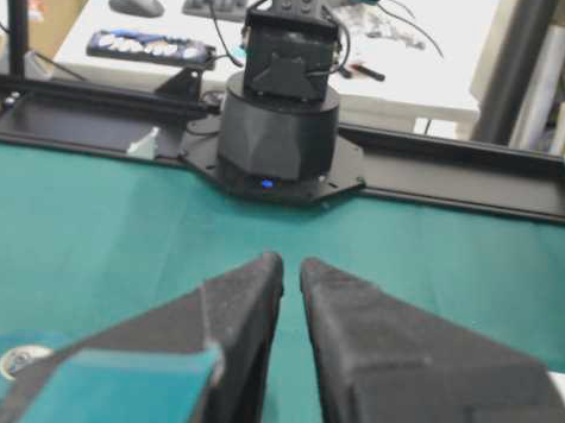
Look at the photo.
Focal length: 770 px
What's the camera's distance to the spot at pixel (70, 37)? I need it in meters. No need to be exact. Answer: It's 1.26 meters away.
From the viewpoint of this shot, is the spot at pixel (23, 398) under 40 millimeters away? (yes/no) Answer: No
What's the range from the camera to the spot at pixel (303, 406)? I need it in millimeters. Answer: Estimated at 541 millimeters.
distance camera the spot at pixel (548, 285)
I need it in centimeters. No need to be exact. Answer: 74 centimeters from the camera.
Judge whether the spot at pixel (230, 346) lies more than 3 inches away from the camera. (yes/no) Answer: Yes
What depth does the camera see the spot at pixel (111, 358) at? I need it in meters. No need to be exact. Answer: Approximately 0.09 meters.
